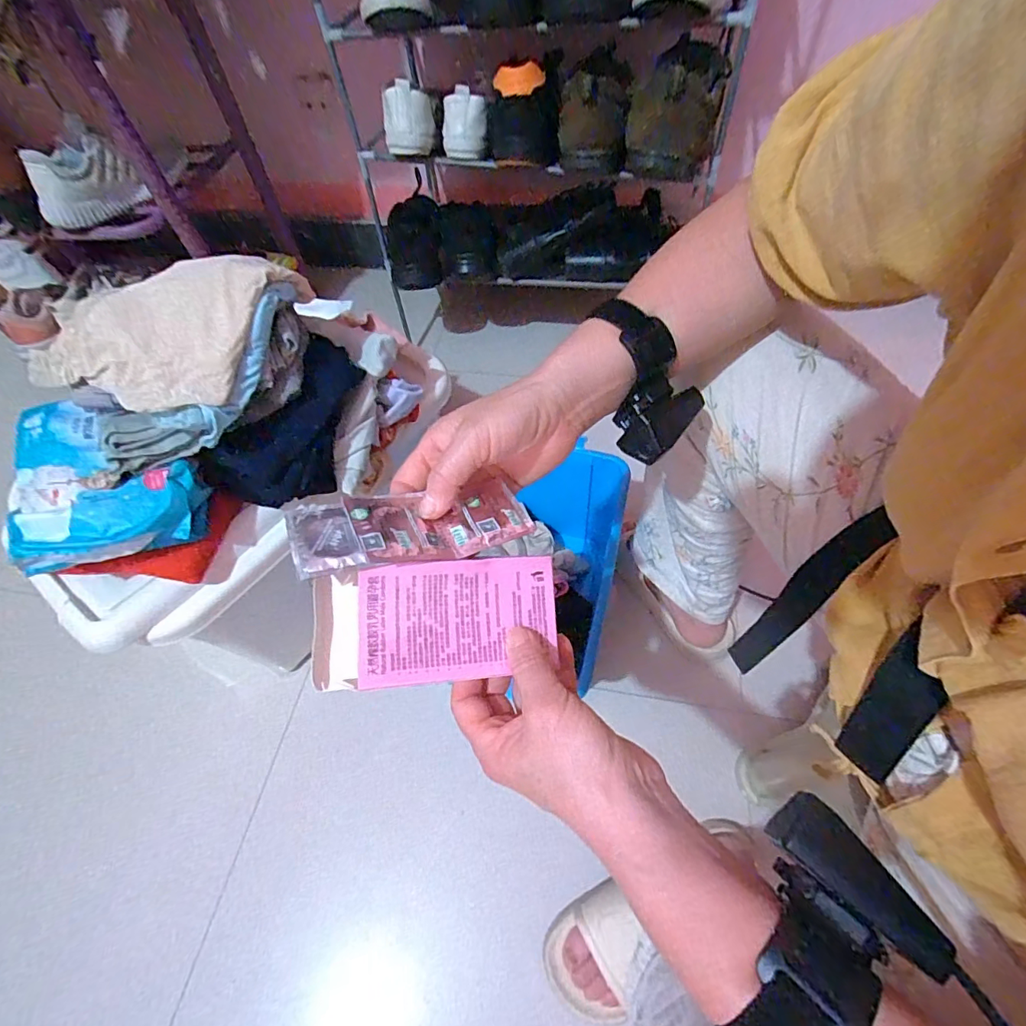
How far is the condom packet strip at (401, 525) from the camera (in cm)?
30.1
